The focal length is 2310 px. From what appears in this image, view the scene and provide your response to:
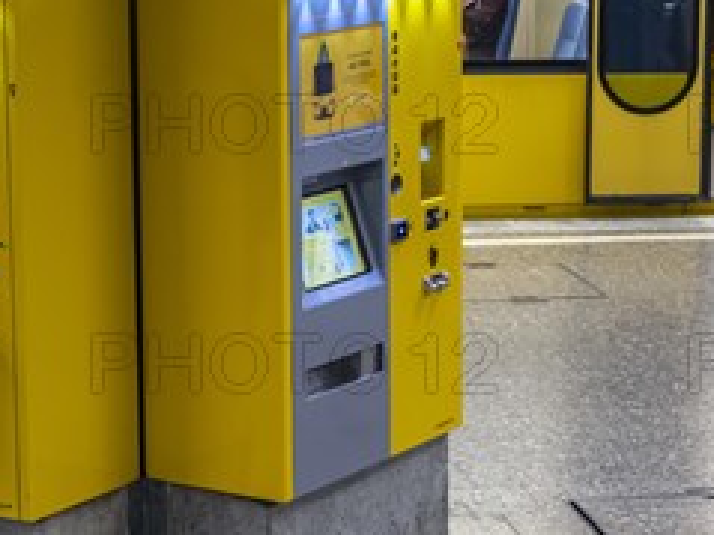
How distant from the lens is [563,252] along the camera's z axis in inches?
459

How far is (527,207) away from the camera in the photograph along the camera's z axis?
12611 mm

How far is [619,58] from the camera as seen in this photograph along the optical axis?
1249 centimetres

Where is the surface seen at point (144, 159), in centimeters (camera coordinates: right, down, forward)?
(-54, -28, 593)

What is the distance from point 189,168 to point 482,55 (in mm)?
6701

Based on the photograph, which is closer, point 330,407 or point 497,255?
point 330,407

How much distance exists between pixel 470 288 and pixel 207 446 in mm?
4952

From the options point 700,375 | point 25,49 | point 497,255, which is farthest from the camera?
point 497,255

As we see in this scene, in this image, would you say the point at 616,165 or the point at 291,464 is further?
the point at 616,165

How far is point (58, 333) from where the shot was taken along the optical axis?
5.76 metres

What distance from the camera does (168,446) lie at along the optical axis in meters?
6.04

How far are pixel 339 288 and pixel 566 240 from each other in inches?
240

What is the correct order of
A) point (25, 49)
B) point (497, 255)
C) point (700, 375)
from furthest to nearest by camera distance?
point (497, 255) > point (700, 375) > point (25, 49)

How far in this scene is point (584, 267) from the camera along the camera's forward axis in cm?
1131

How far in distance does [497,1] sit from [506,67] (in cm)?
36

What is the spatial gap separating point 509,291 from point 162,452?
488 centimetres

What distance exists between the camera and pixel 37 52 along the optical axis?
558cm

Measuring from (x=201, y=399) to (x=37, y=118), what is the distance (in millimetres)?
862

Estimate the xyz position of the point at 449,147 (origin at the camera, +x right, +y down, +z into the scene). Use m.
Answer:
(0.26, -0.33, 6.42)

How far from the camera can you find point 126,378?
6.00 meters

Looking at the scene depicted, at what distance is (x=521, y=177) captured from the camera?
12.6 m

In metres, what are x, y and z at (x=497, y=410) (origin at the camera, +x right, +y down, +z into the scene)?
(0.53, 0.54, 8.75)
